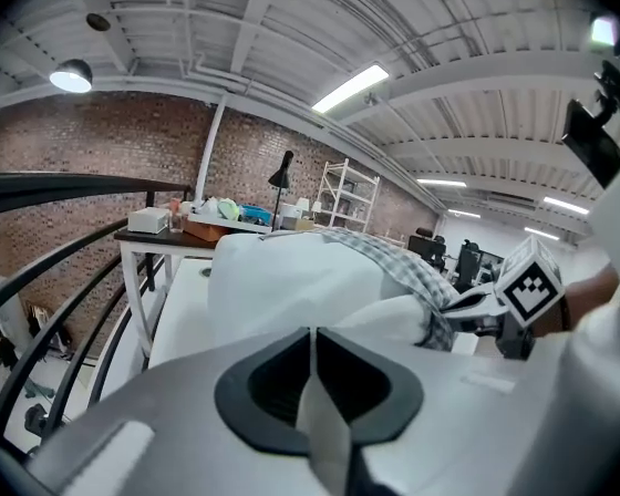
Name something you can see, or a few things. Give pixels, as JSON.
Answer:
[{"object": "pillow", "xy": [281, 282]}]

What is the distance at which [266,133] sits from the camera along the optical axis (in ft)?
8.29

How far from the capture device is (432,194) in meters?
4.64

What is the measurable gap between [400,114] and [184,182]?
12.206 feet

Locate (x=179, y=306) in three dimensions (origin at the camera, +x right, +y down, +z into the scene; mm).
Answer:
(-249, 112, 264)

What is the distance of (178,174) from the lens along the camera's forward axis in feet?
6.86

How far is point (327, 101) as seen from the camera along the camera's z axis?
1.68 metres

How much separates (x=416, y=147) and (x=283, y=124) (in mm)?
2701

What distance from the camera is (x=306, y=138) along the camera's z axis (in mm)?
2882

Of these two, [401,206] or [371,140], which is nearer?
[371,140]

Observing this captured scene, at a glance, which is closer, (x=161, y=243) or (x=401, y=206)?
(x=161, y=243)

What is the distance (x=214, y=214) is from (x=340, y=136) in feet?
11.28

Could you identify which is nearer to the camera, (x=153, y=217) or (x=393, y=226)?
(x=153, y=217)

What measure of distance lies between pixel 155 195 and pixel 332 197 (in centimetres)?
325.9

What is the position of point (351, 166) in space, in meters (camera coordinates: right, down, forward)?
(0.949, -1.859, 3.546)

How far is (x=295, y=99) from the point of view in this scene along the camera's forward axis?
204.8 cm

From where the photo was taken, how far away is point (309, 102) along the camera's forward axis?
2492 millimetres

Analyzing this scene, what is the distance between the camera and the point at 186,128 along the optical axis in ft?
6.30
